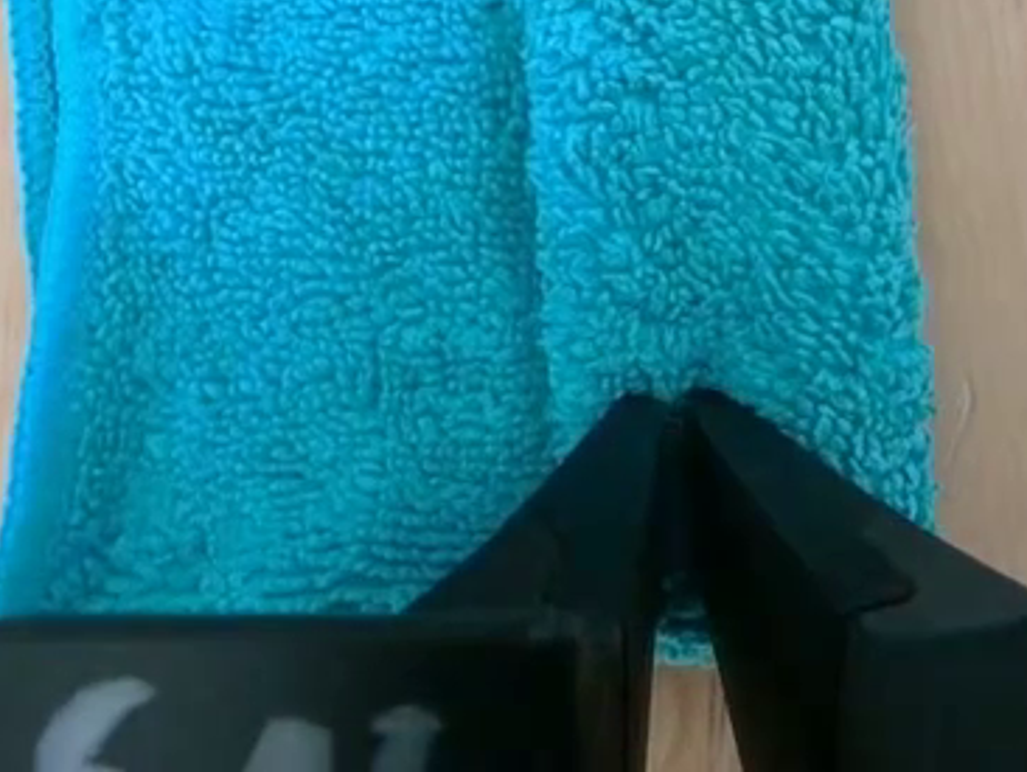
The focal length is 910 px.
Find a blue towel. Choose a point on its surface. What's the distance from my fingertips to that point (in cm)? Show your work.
Where the fingertips would meet: at (667, 434), depth ≈ 11.0 cm
Blue towel: at (658, 369), depth ≈ 10.6 cm
Forward = object depth - fingertip depth = 10.6 - 11.0 = -0.4 cm
Right of the fingertips ≈ -0.1 cm
Down from the fingertips ≈ -0.8 cm
Distance = √(forward² + right² + down²) = √((-0.4)² + (-0.1)² + (-0.8)²) = 0.9 cm
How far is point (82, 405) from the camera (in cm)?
11.4
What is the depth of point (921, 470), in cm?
10.4
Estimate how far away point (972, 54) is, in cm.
11.4
